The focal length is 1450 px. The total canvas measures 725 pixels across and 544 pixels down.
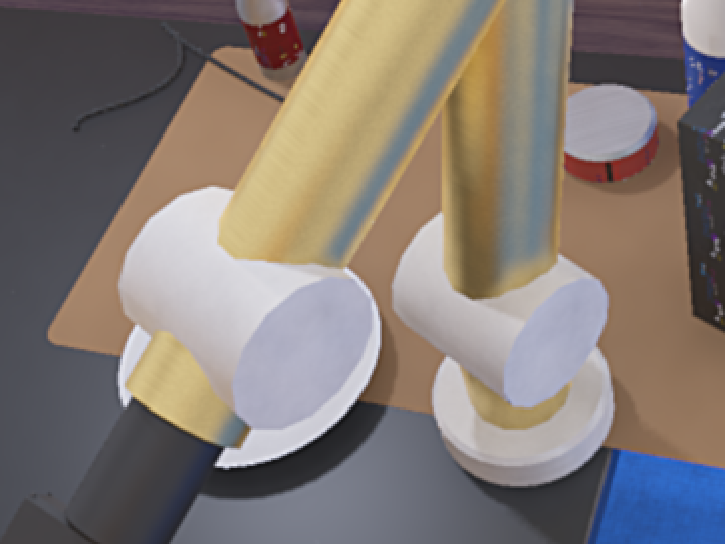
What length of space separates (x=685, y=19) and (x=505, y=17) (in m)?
0.34

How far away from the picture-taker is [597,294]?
0.93m

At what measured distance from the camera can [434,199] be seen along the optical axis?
1.20 meters

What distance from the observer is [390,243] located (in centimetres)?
118.3

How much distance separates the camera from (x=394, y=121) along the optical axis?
75.3 centimetres

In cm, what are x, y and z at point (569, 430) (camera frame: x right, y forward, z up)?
(14.2, 99.2, -10.9)

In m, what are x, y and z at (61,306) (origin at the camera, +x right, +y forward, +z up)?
(-0.247, 1.221, -0.028)

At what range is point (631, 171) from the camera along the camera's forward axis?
3.809ft

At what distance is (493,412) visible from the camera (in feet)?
3.26

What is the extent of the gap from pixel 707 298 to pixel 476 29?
1.229 feet

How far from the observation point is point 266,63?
1.32m

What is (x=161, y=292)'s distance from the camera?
0.79 metres

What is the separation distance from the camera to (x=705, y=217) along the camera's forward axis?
96.6cm

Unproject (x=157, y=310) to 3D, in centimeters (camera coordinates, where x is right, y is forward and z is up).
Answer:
(-11.0, 79.8, -2.1)
